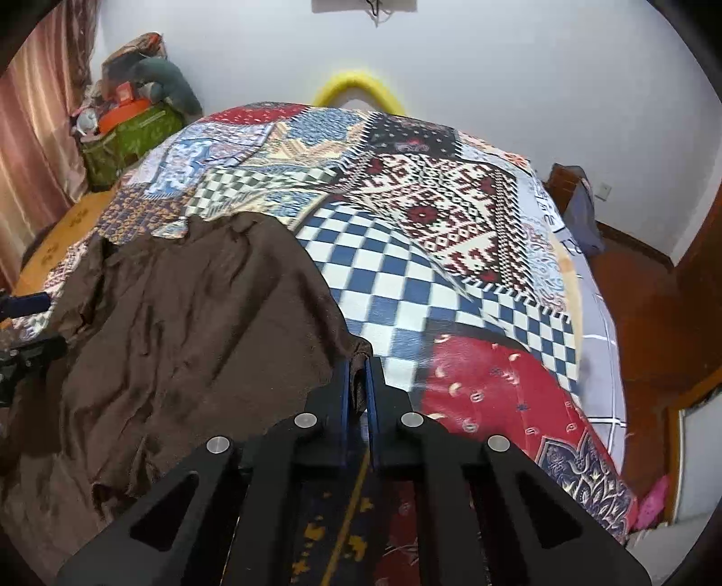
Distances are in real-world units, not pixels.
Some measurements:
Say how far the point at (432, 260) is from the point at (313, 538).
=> ~166 mm
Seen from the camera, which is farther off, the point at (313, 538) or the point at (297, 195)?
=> the point at (297, 195)
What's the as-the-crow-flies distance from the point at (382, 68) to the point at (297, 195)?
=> ~1061 mm
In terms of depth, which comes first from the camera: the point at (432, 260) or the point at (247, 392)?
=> the point at (247, 392)
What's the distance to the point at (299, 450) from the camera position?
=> ~67 mm
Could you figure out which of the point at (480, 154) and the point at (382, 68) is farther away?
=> the point at (382, 68)
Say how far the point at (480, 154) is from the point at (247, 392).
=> ~411 mm
